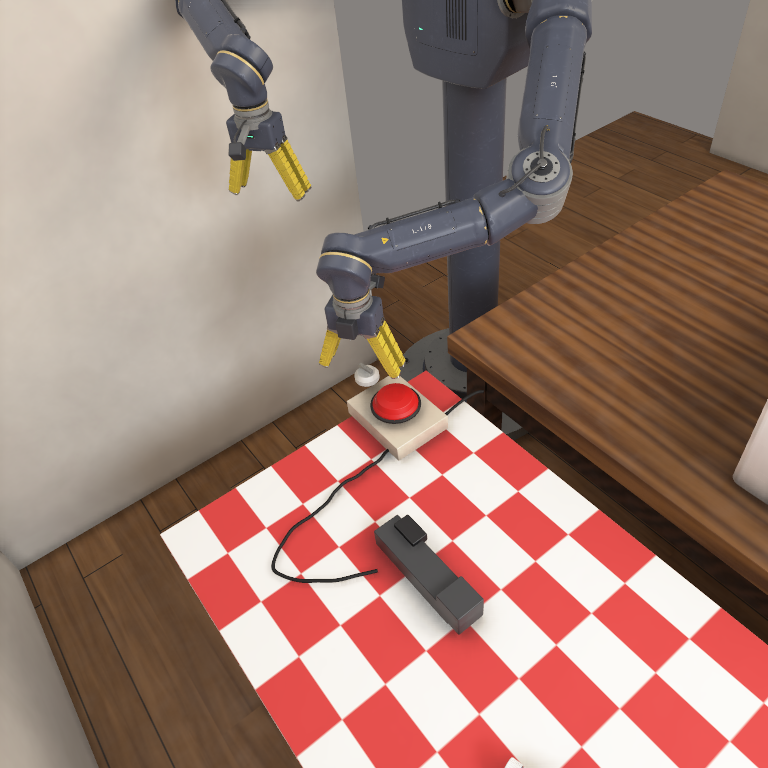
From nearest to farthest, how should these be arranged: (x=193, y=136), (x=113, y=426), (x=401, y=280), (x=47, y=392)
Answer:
(x=193, y=136) → (x=47, y=392) → (x=113, y=426) → (x=401, y=280)

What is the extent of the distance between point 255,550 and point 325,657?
0.225 meters

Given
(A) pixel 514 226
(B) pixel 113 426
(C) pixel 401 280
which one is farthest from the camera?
(C) pixel 401 280

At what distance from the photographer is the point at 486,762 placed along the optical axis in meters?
0.874

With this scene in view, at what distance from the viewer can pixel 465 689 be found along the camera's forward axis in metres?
0.940

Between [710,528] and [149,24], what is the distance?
144.2 cm

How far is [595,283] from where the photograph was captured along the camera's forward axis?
154.0 cm

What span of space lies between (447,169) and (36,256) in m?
0.996

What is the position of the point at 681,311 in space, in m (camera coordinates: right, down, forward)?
(0.638, -0.156, 1.448)

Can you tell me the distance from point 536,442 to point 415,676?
126.2 centimetres

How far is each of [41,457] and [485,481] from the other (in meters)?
1.255

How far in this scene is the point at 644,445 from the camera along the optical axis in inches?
47.52

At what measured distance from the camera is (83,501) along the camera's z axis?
6.459 ft

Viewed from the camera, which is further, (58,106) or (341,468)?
(58,106)

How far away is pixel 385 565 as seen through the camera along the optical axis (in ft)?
3.562

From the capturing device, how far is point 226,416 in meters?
2.138

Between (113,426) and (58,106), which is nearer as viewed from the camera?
(58,106)

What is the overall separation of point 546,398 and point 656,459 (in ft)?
0.754

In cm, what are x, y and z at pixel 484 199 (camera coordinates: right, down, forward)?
(16.1, -29.6, 108.1)

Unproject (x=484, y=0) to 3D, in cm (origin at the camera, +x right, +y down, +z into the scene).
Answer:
(19.9, -76.0, 133.8)

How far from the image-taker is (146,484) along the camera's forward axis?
2085 mm

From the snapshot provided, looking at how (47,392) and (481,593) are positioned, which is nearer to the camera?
(481,593)

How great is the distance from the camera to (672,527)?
1.194 meters
